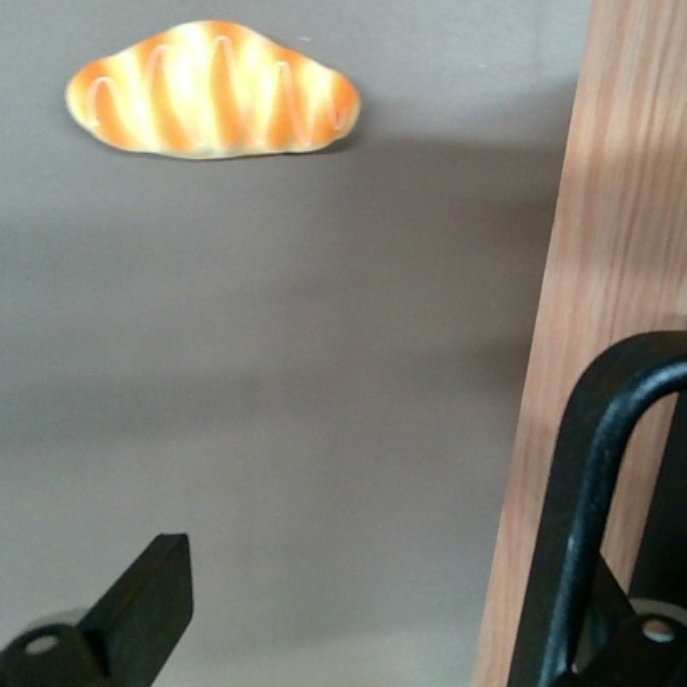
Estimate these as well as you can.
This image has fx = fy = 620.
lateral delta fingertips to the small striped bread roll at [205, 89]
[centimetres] 8.2 to the left
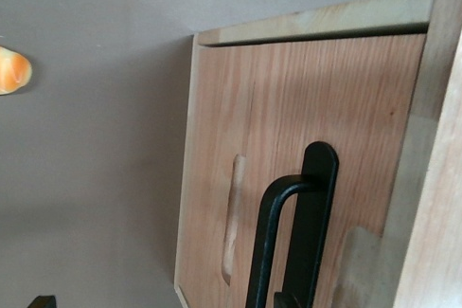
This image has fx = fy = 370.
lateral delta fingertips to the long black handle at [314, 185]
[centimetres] 8.3 to the right
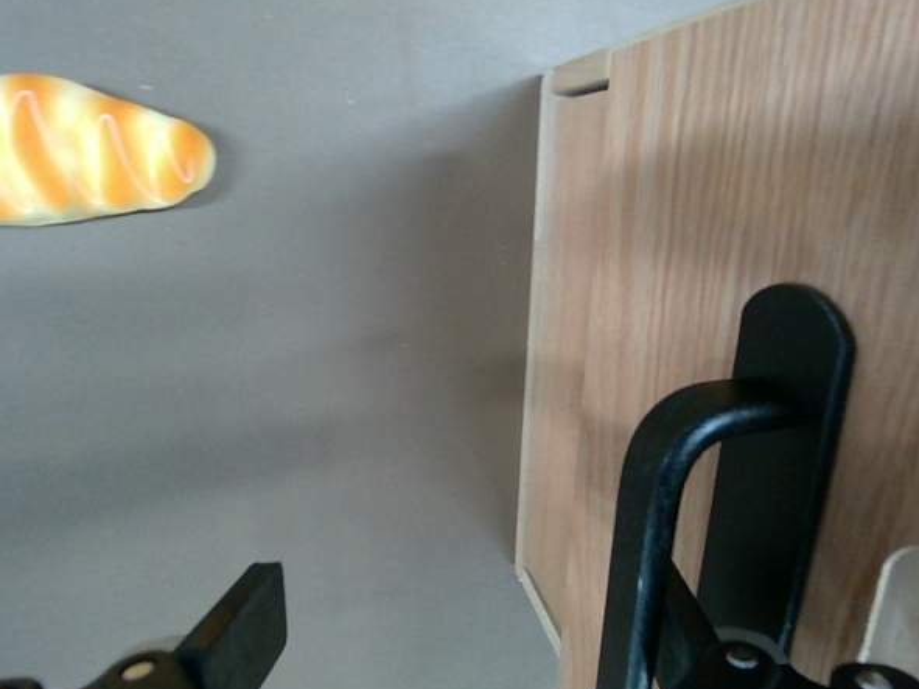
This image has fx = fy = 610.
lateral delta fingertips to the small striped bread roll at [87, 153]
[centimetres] 17.0 to the left
